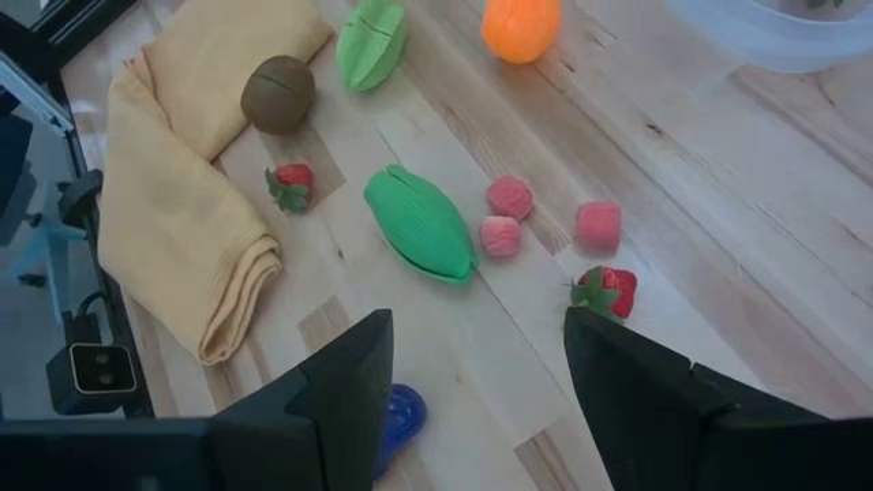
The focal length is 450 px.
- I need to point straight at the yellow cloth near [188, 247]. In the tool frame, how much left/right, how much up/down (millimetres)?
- left by 215 millimetres; down by 70 millimetres
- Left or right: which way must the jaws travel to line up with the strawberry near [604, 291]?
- right
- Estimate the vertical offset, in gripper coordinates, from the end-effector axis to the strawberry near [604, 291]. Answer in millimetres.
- down by 49 millimetres
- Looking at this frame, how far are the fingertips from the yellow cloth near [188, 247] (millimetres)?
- roughly 331 millimetres
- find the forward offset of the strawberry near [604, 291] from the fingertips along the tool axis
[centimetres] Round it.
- roughly 12 centimetres
